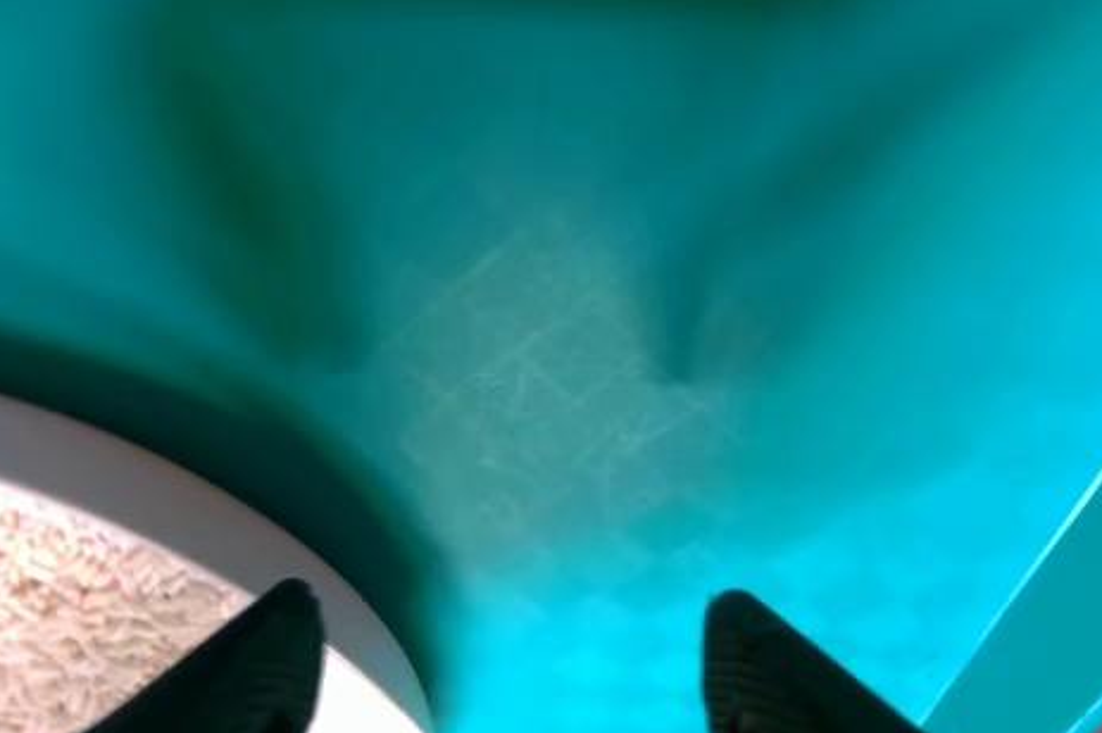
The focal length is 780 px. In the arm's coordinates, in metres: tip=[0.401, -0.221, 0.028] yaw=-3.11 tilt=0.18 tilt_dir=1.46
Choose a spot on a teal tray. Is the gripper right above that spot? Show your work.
Teal tray: pixel (708, 239)
Going straight down, the gripper lands at: (518, 450)
Offset right in the image ≈ 0.023 m
Offset up in the image ≈ 0.037 m
Image right, in the arm's axes = (cos(yaw), sin(yaw)) = (cos(-3.11), sin(-3.11)) = (-1.000, -0.032)
Image up, in the arm's axes = (-sin(yaw), cos(yaw)) = (0.032, -1.000)
Move = offset right × image right + offset up × image up = 0.023 × (-1.000, -0.032) + 0.037 × (0.032, -1.000) = (-0.022, -0.038) m
New position = tip + move = (0.401, -0.221) + (-0.022, -0.038) = (0.379, -0.259) m
Distance to move = √((-0.022)² + (-0.038)²) = 0.044 m
Lined up (within 0.02 m)? 0.044 ≥ 0.02, so no
